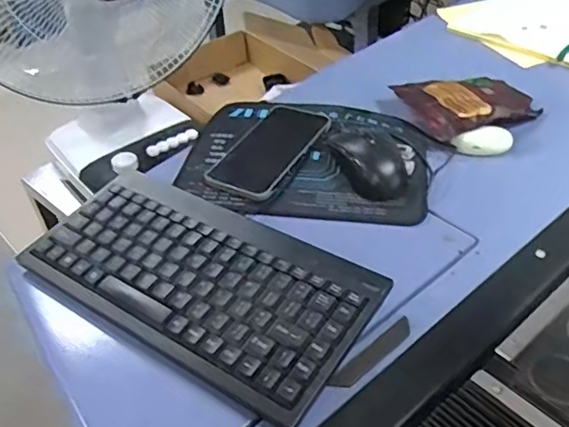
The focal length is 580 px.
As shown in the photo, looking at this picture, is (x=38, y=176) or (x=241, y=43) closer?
(x=38, y=176)

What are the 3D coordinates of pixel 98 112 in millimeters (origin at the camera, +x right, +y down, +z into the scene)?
(-344, -188, 1054)

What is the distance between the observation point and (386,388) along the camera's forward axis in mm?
414

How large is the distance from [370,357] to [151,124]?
0.799 metres

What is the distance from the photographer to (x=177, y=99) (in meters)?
1.276

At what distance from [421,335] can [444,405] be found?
0.063m

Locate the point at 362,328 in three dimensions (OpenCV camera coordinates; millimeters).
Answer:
(58, 86, 435)

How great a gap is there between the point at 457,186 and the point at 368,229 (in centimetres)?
11.2

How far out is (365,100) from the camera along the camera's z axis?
0.740 metres

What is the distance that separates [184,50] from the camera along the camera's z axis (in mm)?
1060

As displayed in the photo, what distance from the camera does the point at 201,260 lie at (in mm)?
483

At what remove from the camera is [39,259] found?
50.2 cm

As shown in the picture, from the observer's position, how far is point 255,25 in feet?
4.383

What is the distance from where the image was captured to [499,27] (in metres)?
0.828

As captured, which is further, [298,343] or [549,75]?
[549,75]

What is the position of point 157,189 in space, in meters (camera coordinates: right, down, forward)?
(-0.128, -0.024, 0.577)

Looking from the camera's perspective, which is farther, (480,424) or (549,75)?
(549,75)

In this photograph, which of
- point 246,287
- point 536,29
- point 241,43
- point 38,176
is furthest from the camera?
point 241,43

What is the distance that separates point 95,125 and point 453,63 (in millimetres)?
655

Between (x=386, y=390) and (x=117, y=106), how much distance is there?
2.649 ft

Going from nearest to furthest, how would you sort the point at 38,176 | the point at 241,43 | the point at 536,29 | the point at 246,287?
the point at 246,287, the point at 536,29, the point at 38,176, the point at 241,43

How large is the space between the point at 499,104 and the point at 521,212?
0.629ft

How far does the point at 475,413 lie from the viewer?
1.321ft
